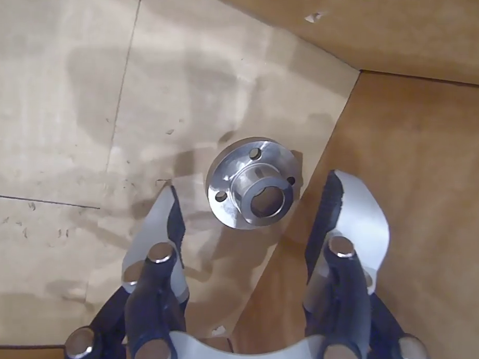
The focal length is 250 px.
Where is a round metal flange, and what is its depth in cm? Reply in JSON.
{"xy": [254, 179], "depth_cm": 12.6}
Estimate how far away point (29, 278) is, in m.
0.130
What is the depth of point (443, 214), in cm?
9.2
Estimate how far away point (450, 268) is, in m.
0.087
